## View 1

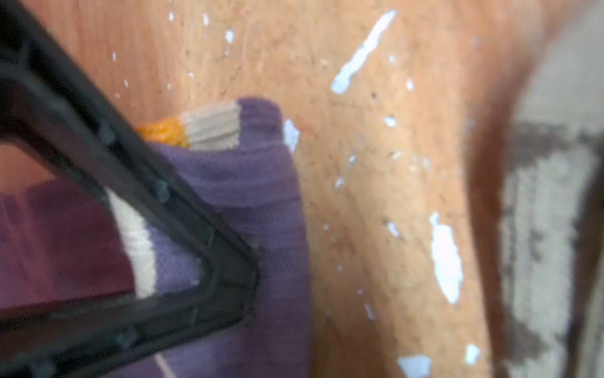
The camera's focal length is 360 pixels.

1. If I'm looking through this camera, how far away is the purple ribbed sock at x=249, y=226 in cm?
Its depth is about 8.8 centimetres.
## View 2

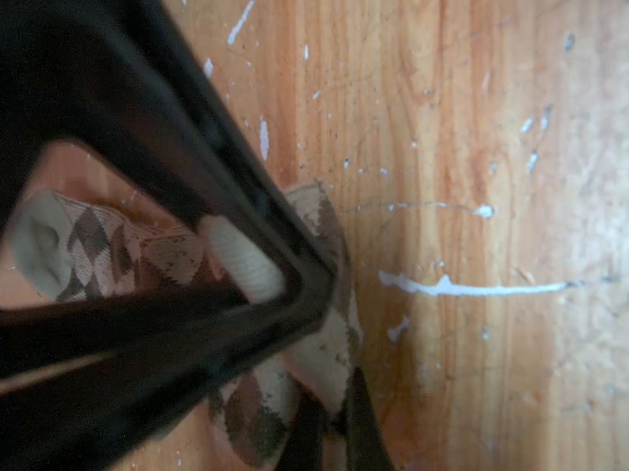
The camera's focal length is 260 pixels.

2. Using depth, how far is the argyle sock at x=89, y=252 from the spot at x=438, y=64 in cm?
They're about 22.3 centimetres apart.
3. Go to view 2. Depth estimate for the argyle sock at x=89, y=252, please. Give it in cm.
Maybe 18.6 centimetres.
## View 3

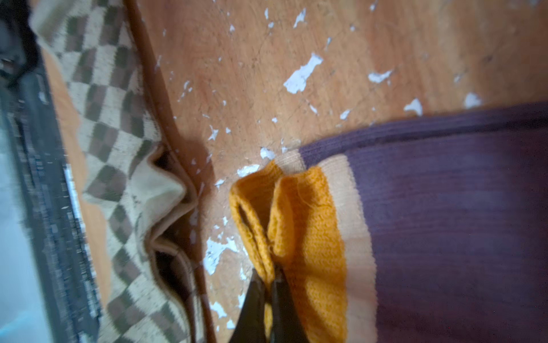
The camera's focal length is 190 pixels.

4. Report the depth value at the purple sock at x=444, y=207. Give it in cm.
It's 6.9 centimetres away.
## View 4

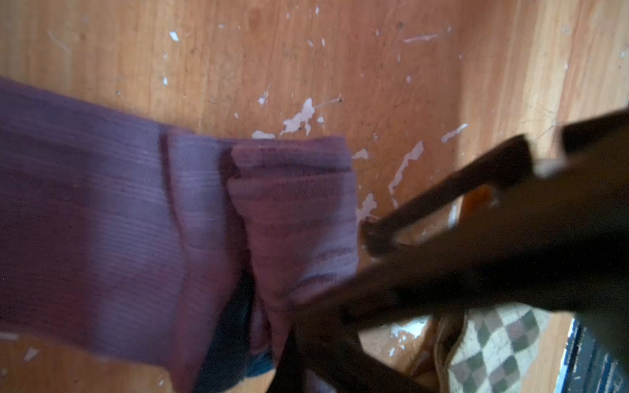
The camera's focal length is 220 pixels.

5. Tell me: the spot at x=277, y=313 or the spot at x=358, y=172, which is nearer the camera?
I'd say the spot at x=277, y=313.
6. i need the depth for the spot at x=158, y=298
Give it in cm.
9.5 centimetres.
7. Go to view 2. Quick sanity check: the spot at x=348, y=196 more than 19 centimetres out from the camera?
no
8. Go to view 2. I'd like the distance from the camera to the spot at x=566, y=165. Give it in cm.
Depth: 6.3 centimetres.
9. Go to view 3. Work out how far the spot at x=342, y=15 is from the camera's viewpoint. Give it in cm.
That's 8.4 centimetres.
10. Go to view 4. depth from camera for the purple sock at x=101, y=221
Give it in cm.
Roughly 8.7 centimetres.
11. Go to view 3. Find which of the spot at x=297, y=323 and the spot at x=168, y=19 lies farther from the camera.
The farther one is the spot at x=168, y=19.
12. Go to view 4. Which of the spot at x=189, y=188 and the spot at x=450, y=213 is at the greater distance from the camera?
It's the spot at x=450, y=213.
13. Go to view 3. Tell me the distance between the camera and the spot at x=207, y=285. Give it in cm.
Around 12.6 centimetres.
